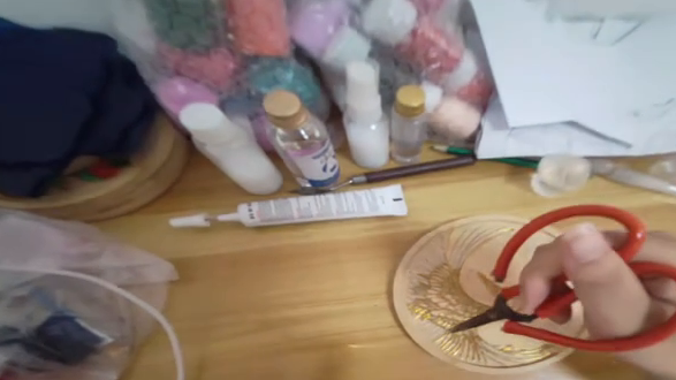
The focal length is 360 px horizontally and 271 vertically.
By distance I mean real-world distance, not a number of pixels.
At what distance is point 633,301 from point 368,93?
19.5 cm

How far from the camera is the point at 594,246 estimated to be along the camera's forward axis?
0.10 metres

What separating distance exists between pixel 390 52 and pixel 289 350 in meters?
0.25

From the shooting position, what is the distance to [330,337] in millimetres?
230

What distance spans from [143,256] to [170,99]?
0.423ft

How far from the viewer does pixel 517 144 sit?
27.7 cm

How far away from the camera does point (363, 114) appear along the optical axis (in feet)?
0.83

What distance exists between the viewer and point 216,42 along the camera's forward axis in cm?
24.7

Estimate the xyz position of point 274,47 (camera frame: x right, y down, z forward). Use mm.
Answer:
(-29, -96, 255)

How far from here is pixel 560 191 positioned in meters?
0.26

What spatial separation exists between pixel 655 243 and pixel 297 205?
21.8 cm

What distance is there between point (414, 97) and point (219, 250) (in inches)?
7.35

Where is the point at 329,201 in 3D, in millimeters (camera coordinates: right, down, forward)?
(-6, 12, 278)

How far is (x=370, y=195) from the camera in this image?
28.2cm

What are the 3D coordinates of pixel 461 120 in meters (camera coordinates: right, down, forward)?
(0.091, -0.066, 0.287)

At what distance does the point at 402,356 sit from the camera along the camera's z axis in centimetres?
21.6

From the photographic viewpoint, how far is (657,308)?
10.0 cm
